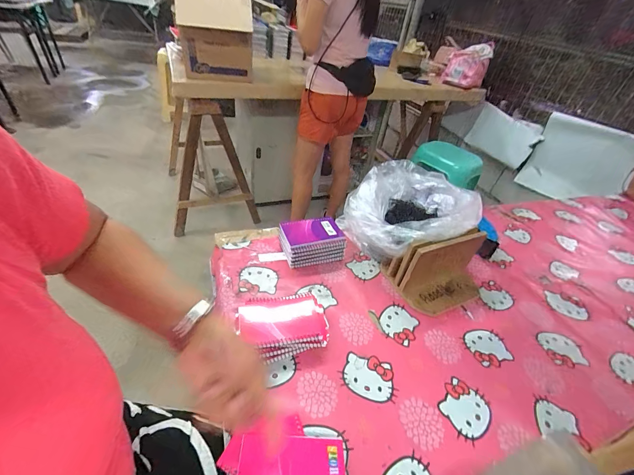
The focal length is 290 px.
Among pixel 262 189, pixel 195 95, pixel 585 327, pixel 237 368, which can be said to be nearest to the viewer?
pixel 237 368

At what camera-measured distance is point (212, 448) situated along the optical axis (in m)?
0.418

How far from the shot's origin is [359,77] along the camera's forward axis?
3.984 feet

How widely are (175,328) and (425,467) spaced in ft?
1.231

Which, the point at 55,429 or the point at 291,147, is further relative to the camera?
the point at 291,147

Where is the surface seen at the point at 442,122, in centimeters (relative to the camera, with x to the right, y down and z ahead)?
(85.7, -78.9, 201.6)

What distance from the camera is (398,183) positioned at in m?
0.739

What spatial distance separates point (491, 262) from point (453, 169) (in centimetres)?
96.9

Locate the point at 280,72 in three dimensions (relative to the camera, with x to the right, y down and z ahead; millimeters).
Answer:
(-196, -887, 1565)

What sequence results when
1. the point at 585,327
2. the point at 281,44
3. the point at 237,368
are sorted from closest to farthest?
the point at 237,368 → the point at 585,327 → the point at 281,44

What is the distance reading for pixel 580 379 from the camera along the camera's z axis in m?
0.521

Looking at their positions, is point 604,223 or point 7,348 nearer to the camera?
point 7,348

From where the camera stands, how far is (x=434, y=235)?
22.43 inches

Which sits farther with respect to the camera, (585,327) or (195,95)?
(195,95)

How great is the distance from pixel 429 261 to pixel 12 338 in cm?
58.4

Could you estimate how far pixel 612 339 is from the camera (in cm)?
58.9

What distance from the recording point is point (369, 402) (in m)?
0.446

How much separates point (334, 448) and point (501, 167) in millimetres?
1861

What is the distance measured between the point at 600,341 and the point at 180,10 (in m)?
1.591

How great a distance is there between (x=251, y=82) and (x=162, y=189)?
1320 mm

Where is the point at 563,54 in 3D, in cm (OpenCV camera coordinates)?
(128.5, -95.8, 155.5)

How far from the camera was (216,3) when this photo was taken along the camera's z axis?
104.6 cm

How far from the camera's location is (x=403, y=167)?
2.410ft
